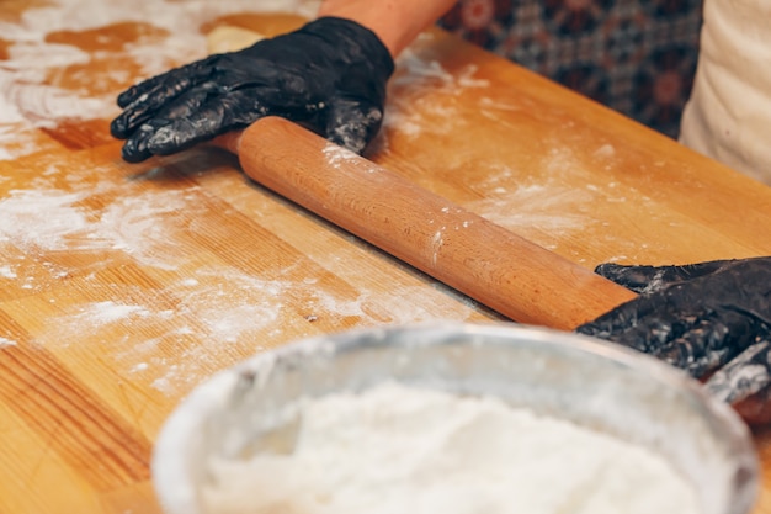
Prompt: Does the black glove at <265, 86> or the wooden rolling pin sit farther from the camera?
Response: the black glove

